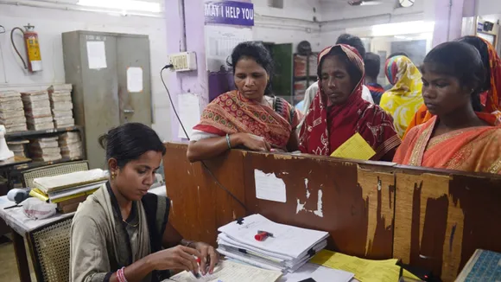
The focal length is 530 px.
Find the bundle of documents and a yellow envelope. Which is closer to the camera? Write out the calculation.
Bundle of documents: pixel (273, 246), depth ≈ 184.5 cm
Yellow envelope: pixel (355, 149), depth ≈ 204.7 cm
Depths: 184.5 < 204.7
Answer: bundle of documents
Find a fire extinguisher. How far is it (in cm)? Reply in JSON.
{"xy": [29, 48], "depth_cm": 491.8}
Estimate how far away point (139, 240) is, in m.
2.00
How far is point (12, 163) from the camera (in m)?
4.27
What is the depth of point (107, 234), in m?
1.90
